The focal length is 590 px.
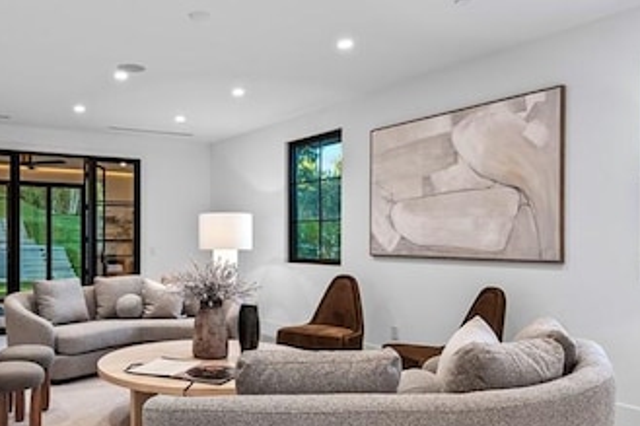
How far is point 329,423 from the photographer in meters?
1.66

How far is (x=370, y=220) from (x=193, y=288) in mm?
2510

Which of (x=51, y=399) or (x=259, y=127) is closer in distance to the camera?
(x=51, y=399)

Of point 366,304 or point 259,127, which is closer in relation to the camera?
point 366,304

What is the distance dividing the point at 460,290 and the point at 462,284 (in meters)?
0.05

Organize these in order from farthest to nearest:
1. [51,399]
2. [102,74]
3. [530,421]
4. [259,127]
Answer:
[259,127] > [102,74] > [51,399] > [530,421]

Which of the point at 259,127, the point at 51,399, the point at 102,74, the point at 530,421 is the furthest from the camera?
the point at 259,127

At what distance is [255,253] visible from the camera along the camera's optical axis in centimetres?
725

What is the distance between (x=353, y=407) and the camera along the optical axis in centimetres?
169

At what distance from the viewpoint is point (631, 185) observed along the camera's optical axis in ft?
13.2

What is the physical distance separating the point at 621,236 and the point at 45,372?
12.0 ft

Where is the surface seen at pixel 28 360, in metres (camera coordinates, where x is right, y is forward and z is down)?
(-1.82, 3.36, 0.92)

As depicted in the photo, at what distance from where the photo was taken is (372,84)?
5.59 m

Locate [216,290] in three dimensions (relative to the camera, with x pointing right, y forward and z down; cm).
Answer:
(-64, 354, 48)

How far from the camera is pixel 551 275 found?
4.40 m

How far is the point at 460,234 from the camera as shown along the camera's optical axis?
16.0ft

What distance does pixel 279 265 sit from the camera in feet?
22.8

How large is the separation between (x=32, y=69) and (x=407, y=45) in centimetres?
301

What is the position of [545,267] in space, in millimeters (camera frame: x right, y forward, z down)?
(1517, 4430, 396)

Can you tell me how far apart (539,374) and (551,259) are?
2.45 m

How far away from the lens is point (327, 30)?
165 inches

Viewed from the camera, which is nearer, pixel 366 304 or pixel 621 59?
pixel 621 59

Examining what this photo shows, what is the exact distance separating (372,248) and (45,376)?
3232mm
